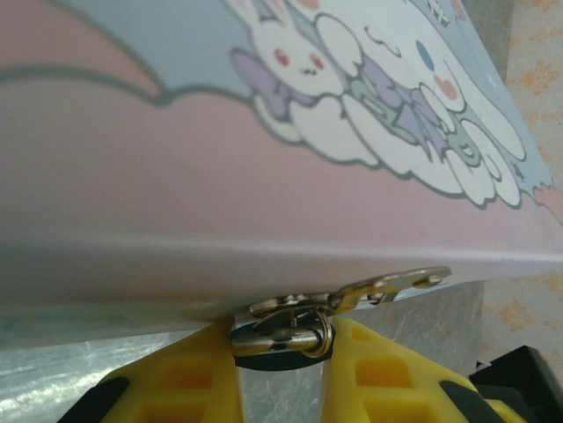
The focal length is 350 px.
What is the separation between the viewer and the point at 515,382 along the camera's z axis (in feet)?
0.579

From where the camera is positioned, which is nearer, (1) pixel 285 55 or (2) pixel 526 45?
(1) pixel 285 55

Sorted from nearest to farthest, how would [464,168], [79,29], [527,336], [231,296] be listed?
[79,29] → [231,296] → [464,168] → [527,336]

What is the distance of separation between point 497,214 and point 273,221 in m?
0.064

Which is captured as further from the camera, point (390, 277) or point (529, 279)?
point (529, 279)

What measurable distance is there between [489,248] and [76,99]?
80 millimetres

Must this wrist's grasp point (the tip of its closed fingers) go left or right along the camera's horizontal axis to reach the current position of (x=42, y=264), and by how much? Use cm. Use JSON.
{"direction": "left", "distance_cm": 2.6}

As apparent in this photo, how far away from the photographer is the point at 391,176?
0.064 metres

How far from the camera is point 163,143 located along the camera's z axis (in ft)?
0.138

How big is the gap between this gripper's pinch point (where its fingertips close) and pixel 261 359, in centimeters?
1.7

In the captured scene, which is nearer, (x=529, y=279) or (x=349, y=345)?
(x=349, y=345)

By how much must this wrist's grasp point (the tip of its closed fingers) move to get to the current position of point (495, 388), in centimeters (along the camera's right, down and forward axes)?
(10.1, 4.7, 6.7)

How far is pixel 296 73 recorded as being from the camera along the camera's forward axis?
6.0 centimetres

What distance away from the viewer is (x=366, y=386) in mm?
66

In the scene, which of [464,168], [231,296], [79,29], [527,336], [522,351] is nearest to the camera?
[79,29]

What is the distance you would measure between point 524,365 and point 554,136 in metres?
0.579

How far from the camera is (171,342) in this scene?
0.551ft

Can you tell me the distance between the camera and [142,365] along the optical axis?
0.068m

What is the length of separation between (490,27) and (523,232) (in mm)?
535

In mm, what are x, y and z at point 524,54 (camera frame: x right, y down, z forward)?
(450, -287, 623)

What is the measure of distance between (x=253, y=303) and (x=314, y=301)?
1.2cm

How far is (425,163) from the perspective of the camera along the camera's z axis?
0.073 metres

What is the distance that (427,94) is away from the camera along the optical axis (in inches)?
3.41

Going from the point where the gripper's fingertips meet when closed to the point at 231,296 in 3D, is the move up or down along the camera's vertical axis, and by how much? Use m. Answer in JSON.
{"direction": "up", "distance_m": 0.020}

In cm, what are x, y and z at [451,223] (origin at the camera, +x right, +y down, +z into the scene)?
(3.5, 0.2, 7.0)

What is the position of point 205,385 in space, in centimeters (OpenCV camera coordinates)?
(-1.4, 3.3, 6.5)
